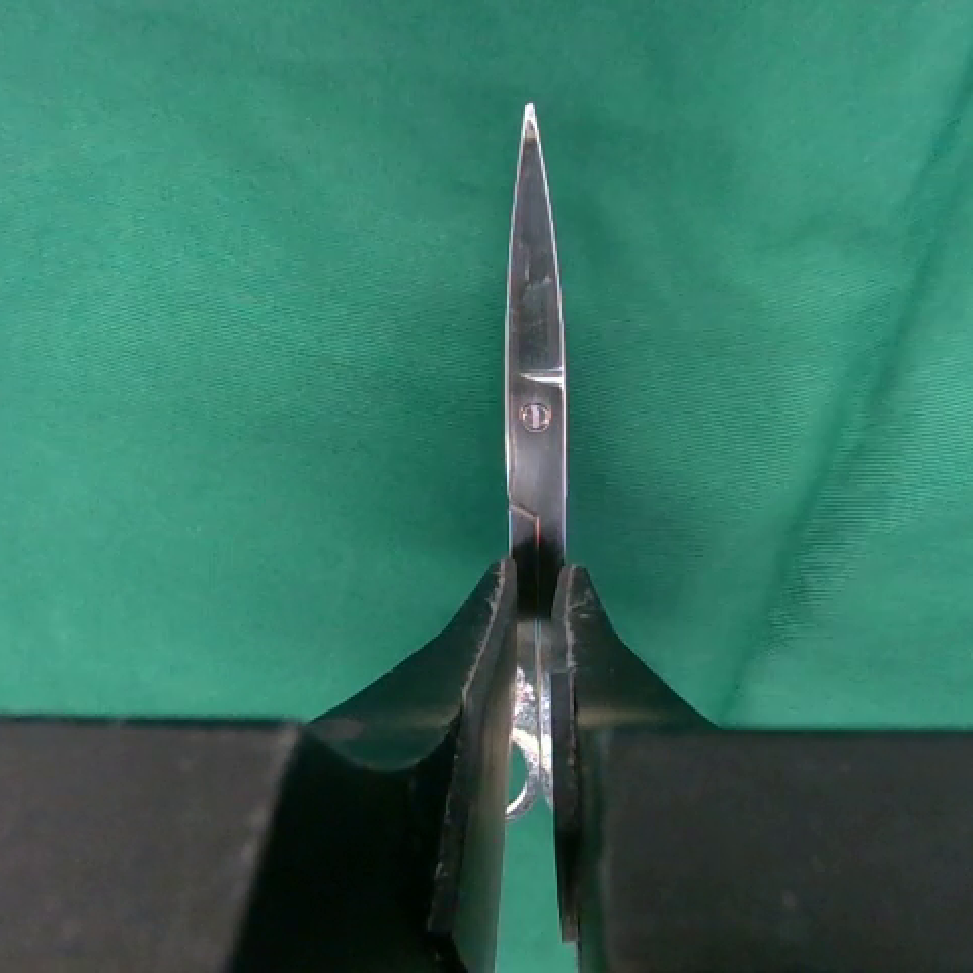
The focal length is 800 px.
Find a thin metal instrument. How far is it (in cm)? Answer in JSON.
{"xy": [536, 323], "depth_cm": 13.3}
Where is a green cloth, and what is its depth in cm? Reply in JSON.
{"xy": [890, 252], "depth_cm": 12.7}
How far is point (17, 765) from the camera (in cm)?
3.2
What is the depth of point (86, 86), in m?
0.133
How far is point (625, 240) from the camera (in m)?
0.132
